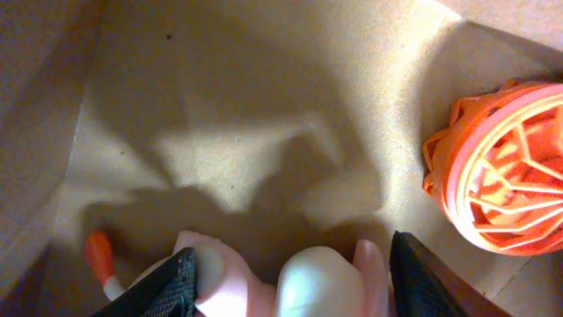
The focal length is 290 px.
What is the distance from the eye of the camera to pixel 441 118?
0.096 m

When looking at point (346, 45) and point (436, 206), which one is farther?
point (436, 206)

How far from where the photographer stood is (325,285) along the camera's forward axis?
0.289 feet

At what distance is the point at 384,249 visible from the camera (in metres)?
0.115

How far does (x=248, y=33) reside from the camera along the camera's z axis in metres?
0.086

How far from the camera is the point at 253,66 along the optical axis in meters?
0.089

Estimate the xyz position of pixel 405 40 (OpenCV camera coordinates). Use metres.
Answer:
(0.039, -0.036, 0.087)

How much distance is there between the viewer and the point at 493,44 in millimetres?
88

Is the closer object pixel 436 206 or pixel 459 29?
pixel 459 29

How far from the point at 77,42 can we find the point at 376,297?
123 mm

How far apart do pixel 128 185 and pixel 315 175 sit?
0.068 metres

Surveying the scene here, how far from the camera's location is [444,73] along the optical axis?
9.1cm

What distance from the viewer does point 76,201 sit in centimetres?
10.5

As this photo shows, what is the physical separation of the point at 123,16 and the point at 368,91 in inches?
3.07

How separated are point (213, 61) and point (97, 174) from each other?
0.059m

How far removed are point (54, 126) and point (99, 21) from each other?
0.038 meters

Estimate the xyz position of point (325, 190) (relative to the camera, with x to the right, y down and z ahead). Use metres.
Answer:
(0.017, 0.012, 0.106)

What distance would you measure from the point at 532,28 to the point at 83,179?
15.6 cm

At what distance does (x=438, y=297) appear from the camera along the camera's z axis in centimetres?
6.6

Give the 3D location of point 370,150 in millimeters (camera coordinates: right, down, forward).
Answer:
(32, -3, 100)
